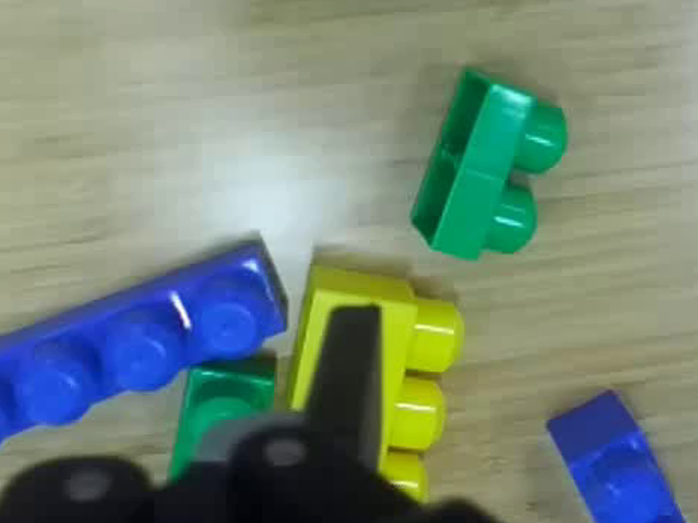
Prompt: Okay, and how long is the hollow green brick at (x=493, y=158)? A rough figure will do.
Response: 6 centimetres

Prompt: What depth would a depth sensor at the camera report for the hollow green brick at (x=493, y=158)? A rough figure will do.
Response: 39 centimetres

